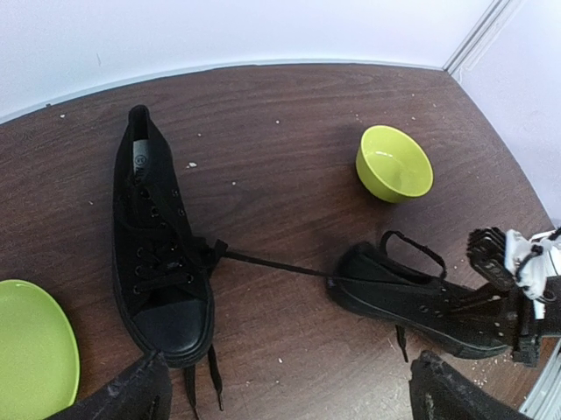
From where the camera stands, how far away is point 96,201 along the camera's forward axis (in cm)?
28.0

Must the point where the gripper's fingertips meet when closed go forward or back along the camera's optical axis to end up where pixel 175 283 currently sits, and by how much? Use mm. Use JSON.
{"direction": "forward", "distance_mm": 133}

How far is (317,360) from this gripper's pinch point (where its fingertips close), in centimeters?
20.5

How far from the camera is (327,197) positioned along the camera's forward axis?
365 millimetres

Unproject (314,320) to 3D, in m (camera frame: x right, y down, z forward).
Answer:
(0.027, 0.105, 0.292)

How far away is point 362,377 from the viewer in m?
0.28

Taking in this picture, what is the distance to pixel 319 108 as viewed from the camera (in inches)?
17.19

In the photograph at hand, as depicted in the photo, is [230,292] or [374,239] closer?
[230,292]

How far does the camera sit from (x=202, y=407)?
0.23 meters

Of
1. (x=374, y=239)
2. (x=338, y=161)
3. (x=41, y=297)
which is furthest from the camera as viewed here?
(x=338, y=161)

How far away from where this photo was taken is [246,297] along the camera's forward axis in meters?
0.28

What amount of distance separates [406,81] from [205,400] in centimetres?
67.2

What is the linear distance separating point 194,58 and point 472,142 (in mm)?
576

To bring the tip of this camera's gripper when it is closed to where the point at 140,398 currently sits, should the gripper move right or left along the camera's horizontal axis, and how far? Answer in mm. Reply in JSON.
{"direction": "left", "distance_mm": 49}

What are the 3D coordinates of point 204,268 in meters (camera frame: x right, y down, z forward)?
(-0.075, 0.044, 0.258)

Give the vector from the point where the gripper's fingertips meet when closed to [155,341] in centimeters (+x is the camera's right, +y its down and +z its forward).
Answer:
(-10.6, 4.4, 11.1)

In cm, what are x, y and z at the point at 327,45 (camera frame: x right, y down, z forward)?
(7.6, -33.4, 49.9)

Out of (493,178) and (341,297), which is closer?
(341,297)

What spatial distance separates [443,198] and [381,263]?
226 mm

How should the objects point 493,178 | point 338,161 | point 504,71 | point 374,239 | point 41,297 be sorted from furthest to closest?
1. point 504,71
2. point 493,178
3. point 338,161
4. point 374,239
5. point 41,297

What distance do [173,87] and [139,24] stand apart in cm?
11.0

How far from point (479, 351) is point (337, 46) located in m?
0.56

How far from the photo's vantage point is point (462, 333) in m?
0.25

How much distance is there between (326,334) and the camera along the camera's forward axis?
0.949 feet

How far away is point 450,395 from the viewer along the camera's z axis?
0.219ft

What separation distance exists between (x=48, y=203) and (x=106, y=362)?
0.621 feet

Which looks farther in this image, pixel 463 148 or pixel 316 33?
pixel 463 148
